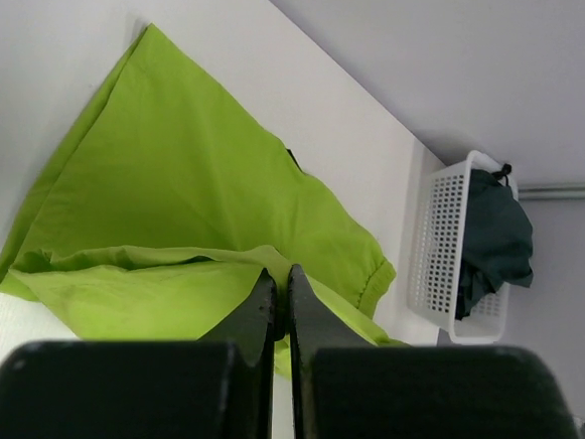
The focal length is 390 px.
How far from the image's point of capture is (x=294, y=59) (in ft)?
1.785

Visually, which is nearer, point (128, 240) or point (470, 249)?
point (128, 240)

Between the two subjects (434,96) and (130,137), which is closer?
(130,137)

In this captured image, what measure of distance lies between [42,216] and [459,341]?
27.02 inches

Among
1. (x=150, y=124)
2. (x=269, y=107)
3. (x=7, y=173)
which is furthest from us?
(x=269, y=107)

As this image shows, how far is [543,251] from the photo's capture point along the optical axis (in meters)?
0.829

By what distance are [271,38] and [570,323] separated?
764 mm

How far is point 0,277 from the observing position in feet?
1.038

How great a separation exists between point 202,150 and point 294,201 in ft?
0.517

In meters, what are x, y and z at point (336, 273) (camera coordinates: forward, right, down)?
(0.596, 0.067, 0.082)

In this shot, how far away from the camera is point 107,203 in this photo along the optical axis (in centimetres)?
37.5

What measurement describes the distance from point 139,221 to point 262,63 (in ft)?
0.854

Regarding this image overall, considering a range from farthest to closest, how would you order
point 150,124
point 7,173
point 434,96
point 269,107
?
point 434,96
point 269,107
point 150,124
point 7,173

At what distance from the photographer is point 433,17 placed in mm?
479

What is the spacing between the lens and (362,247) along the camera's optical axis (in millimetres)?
627

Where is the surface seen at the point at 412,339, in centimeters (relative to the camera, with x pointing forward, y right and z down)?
(77.9, 24.0, 24.2)

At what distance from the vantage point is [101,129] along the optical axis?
370 millimetres

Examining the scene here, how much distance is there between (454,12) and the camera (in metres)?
0.464

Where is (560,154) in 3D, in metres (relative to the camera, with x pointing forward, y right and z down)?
(0.713, 0.492, -0.120)

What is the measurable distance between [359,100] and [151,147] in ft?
1.241

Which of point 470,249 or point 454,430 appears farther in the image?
point 470,249

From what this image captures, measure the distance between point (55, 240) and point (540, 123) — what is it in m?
0.709

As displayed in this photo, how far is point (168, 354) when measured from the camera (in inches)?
1.27
